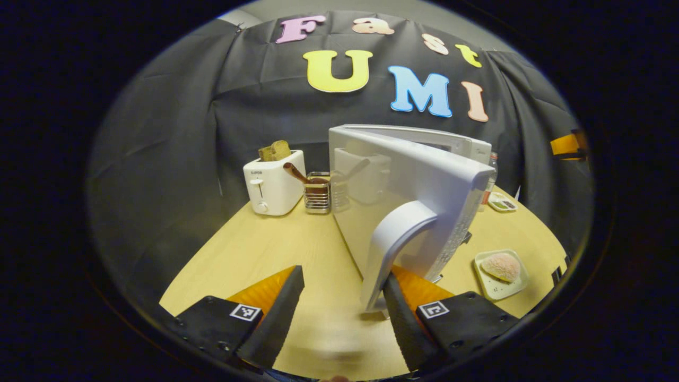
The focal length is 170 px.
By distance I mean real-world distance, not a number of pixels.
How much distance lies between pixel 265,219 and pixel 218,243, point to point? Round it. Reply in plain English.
Estimated: 17 cm.

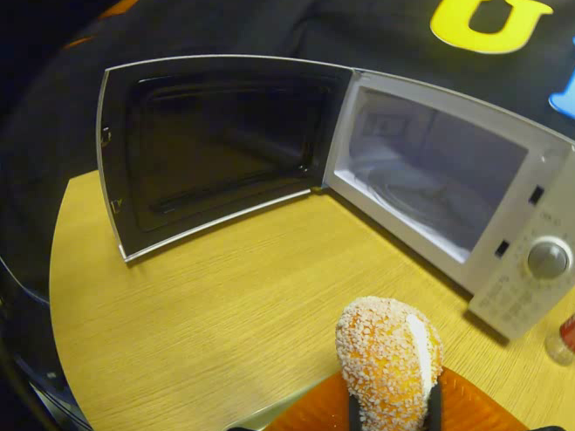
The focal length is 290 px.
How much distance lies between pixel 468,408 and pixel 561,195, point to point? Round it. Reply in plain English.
Estimated: 21 cm.

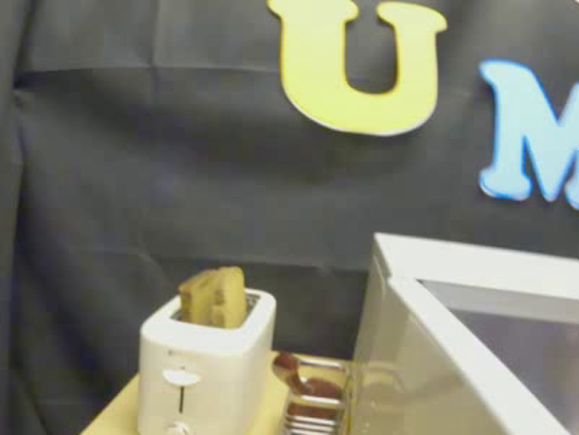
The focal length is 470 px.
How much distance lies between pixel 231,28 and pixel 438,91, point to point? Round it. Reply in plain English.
Estimated: 42 cm.

